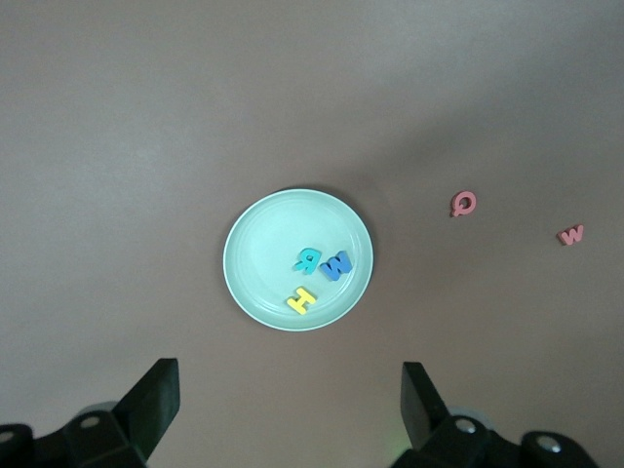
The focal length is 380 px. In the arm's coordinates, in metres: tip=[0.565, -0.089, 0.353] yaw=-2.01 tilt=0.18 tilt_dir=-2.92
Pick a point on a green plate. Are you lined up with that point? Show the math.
Green plate: at (244, 268)
Spot straight below the gripper: (276, 224)
Error right in the picture ≈ -0.047 m
Error up in the picture ≈ -0.058 m
Picture right, in the arm's axes = (cos(yaw), sin(yaw)) = (cos(-2.01), sin(-2.01)) = (-0.425, -0.905)
Picture up, in the arm's axes = (-sin(yaw), cos(yaw)) = (0.905, -0.425)
Move = error right * picture right + error up * picture up = -0.047 * (-0.425, -0.905) + (-0.058) * (0.905, -0.425) = (-0.033, 0.067) m
New position = tip + move = (0.565, -0.089) + (-0.033, 0.067) = (0.532, -0.022) m
Distance to move = sqrt((-0.033)^2 + 0.067^2) = 0.075 m
Lined up (within 0.02 m)? 0.075 >= 0.02, so no
